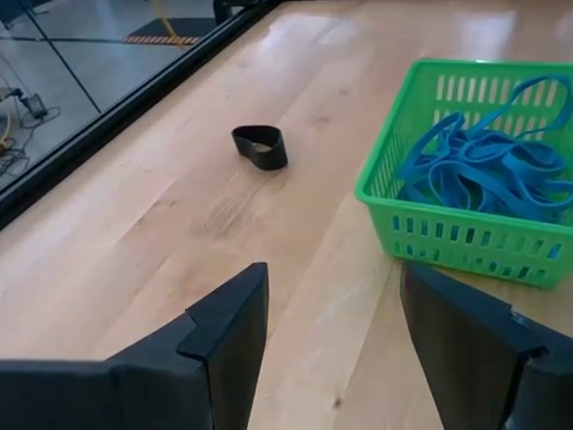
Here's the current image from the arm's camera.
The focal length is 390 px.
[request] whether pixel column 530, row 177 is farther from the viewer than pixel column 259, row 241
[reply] No.
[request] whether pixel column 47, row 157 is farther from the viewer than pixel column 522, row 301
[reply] Yes.
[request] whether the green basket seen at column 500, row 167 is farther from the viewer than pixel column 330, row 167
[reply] No.
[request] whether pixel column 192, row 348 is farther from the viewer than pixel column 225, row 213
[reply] No.
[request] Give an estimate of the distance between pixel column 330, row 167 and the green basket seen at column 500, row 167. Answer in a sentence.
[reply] In the real scene, pixel column 330, row 167 and the green basket seen at column 500, row 167 are separated by 123mm, point to point.
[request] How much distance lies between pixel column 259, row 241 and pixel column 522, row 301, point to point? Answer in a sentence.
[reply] From pixel column 259, row 241 to pixel column 522, row 301 it is 156mm.
